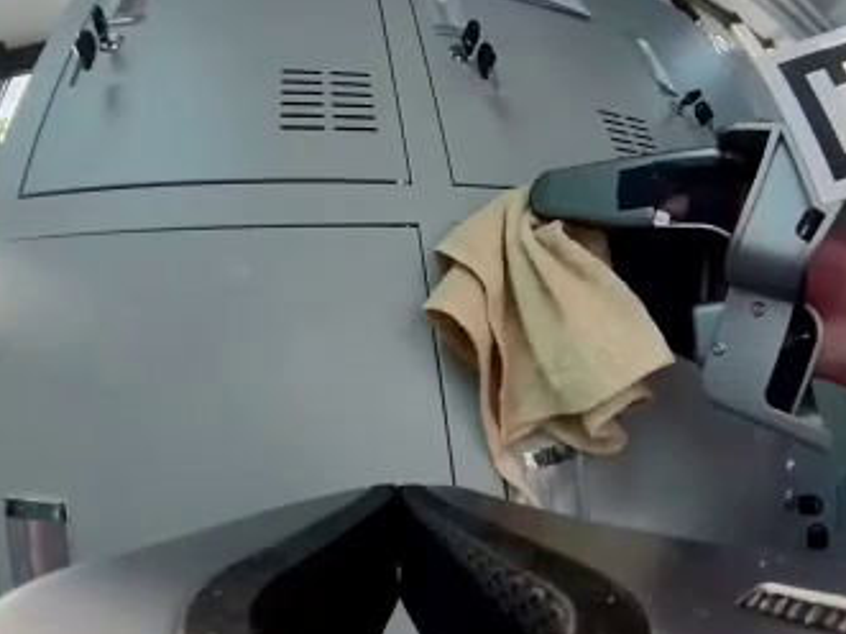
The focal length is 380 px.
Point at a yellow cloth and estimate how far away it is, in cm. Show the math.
Location: (520, 277)
Endpoints: (476, 372), (624, 285)
Apparent size = √((624 - 476)² + (372 - 285)²) = 172 px
Actual size ≈ 8.6 cm
Distance = focal length · actual size / apparent size = 380 · 8.6 / 172 = 19.0 cm
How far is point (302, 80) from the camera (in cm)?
25.6
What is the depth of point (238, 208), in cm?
21.7
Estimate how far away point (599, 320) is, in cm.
16.2
